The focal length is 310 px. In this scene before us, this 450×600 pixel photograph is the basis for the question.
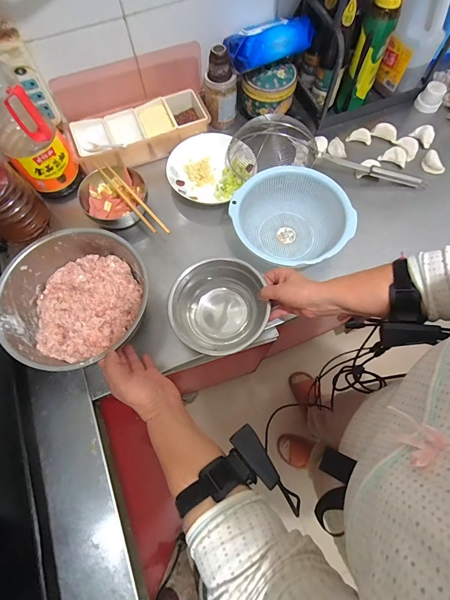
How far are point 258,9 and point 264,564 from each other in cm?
101.3

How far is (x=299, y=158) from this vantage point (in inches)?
28.97

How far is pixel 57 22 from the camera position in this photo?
1.855 ft

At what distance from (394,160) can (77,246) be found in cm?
72.8

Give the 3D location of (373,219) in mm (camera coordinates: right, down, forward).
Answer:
(335, -181, 698)

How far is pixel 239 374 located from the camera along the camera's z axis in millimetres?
1256

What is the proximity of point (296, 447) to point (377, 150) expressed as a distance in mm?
1049

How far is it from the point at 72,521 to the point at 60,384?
0.220 metres

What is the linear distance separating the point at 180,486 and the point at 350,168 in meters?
0.714

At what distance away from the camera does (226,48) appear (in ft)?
2.128

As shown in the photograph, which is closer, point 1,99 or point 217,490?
point 217,490

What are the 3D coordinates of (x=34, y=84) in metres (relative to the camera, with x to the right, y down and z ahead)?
(-0.375, -0.422, 0.608)

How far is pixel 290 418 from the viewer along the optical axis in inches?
48.78

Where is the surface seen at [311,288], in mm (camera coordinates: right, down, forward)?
(132, -18, 472)

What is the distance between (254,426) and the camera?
1.273 meters

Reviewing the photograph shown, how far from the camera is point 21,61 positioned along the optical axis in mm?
564

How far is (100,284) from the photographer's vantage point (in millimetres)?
552

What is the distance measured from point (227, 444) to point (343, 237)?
98.7cm

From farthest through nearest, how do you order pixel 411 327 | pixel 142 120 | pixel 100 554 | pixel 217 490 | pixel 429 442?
1. pixel 142 120
2. pixel 100 554
3. pixel 411 327
4. pixel 217 490
5. pixel 429 442

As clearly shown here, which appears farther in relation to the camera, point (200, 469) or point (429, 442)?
point (200, 469)

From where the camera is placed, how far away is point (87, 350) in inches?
20.90

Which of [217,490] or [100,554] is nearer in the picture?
[217,490]

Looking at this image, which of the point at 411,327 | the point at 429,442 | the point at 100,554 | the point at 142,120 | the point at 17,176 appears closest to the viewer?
the point at 429,442
